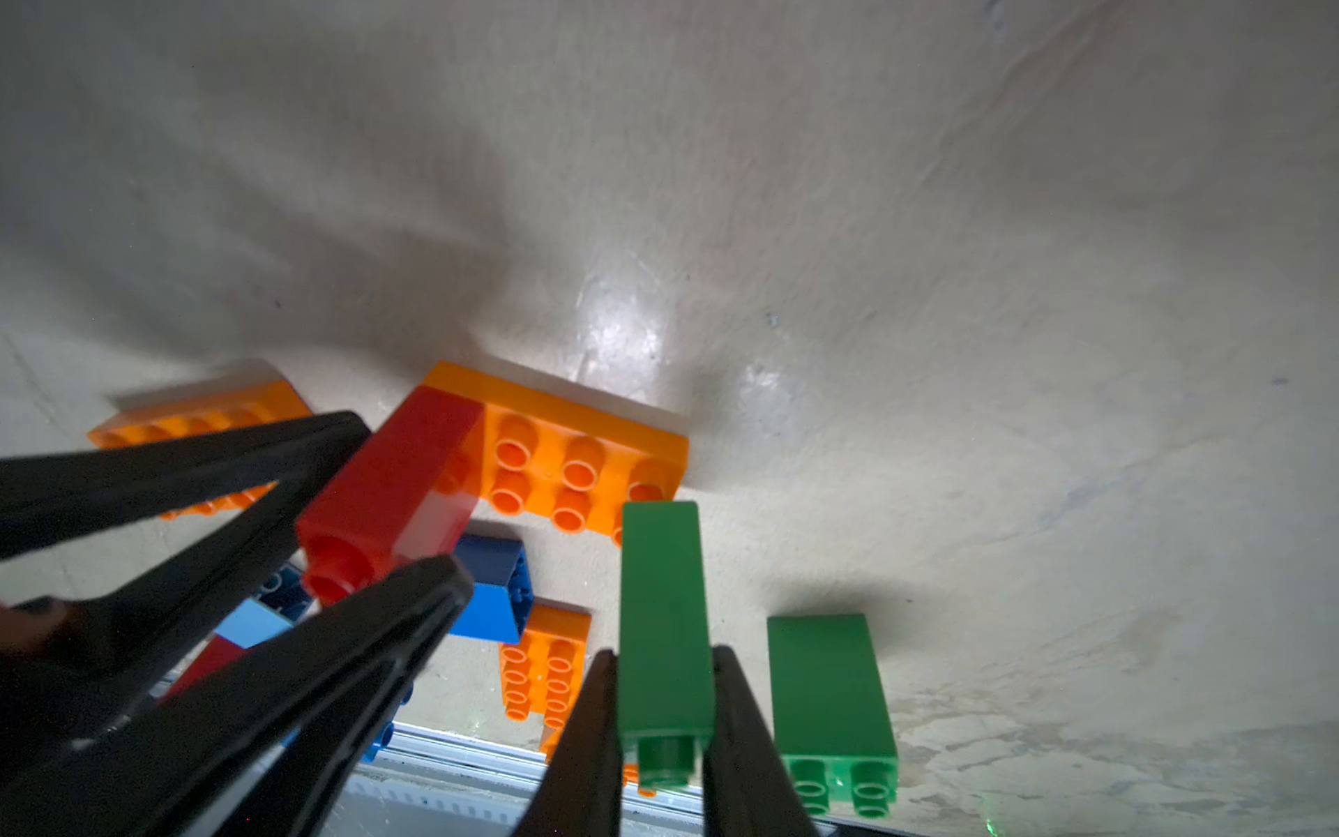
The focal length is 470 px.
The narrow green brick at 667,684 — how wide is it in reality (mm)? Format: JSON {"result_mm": 15}
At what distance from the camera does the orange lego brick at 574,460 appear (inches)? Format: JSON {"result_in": 4.3}
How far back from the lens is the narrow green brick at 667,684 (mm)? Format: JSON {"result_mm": 76}
